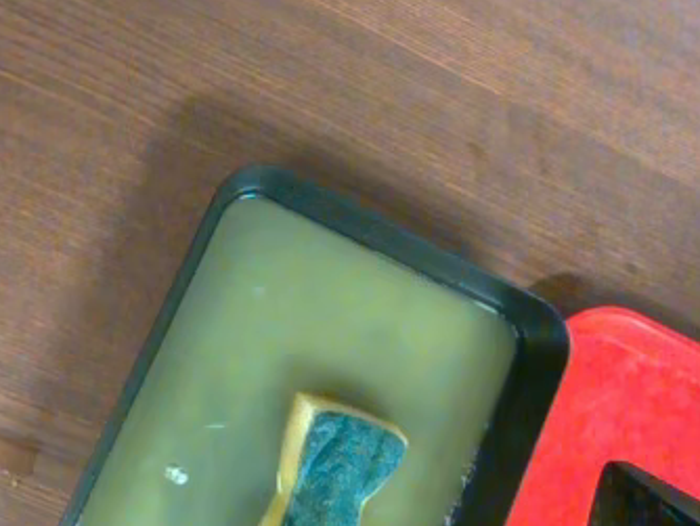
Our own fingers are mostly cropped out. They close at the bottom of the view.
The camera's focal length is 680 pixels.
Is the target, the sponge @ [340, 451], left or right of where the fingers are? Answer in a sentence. Relative to my fingers, the sponge @ [340, 451] is on my right.
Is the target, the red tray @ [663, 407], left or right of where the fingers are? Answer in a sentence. Relative to my fingers, the red tray @ [663, 407] is on my right.
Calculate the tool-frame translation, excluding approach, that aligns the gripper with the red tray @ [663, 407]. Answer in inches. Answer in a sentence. To line the gripper up with the red tray @ [663, 407] in its own frame, it should move 8.9 in to the right and 6.6 in down.
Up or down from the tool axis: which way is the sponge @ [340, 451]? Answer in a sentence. To aim directly at the sponge @ [340, 451], the end effector must shift, in its own frame, down.
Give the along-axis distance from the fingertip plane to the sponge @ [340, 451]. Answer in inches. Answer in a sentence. For the fingertips to be even with the sponge @ [340, 451], the arm must advance 6.9 in.
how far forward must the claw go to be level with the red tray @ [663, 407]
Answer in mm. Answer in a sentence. To be level with the red tray @ [663, 407], the gripper must still advance 234 mm.
